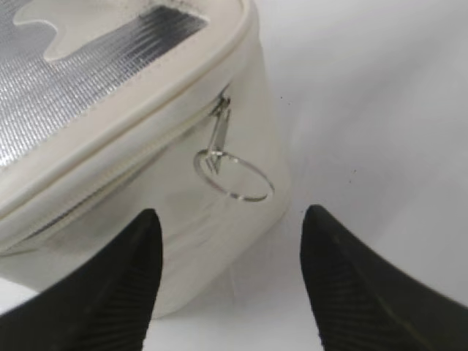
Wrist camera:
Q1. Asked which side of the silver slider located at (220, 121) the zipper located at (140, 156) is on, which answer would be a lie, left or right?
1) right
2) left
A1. 1) right

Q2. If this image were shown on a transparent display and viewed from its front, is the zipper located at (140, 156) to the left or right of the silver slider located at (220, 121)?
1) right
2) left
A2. 2) left

